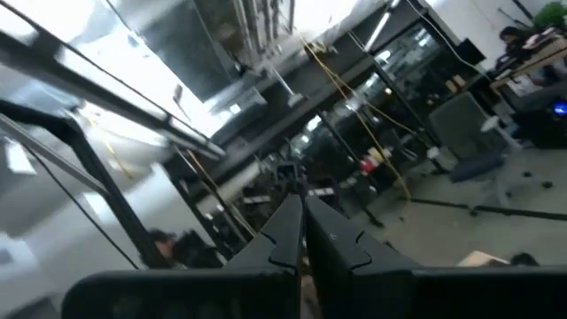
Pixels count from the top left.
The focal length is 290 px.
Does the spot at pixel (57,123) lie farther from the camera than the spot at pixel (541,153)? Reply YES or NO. NO
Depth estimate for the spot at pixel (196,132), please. 3.16 meters
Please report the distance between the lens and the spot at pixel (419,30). 4.48 meters
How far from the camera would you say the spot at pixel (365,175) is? 4.38 meters
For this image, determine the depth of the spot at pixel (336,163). 4.64 meters
